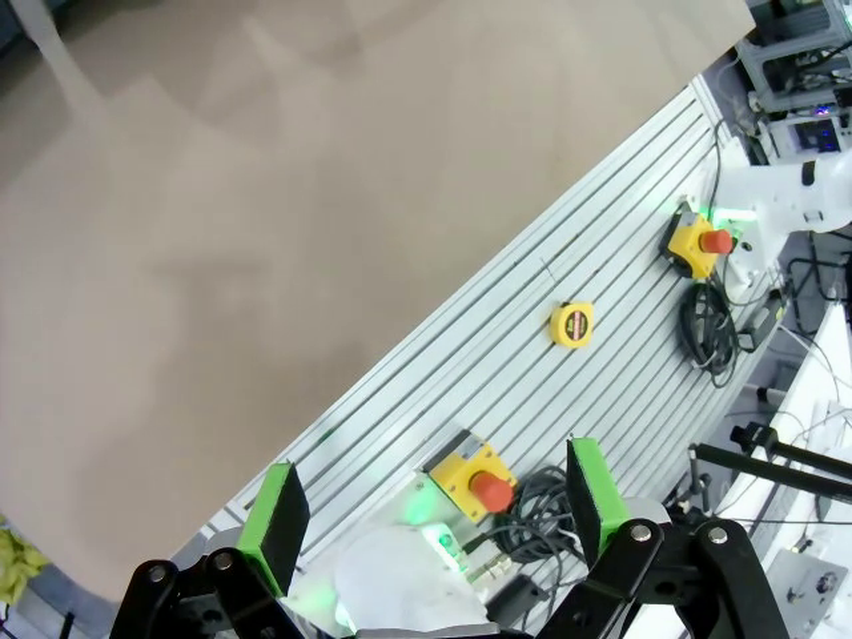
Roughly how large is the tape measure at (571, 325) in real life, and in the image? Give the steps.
Real size ≈ 5.9 cm
Opposite edges: (571, 302), (571, 348)
Apparent size = 348 − 302 = 46 px
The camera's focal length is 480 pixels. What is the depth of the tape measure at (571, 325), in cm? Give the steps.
Depth = focal length × real size ÷ apparent size = 480 × 5.9 ÷ 46 = 61.6 cm
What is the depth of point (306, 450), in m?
0.517
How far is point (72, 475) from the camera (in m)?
0.297
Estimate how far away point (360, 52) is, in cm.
35.4
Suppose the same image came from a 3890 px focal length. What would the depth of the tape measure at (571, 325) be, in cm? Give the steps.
Depth = focal length × real size ÷ apparent size = 3890 × 5.9 ÷ 46 = 498.9 cm
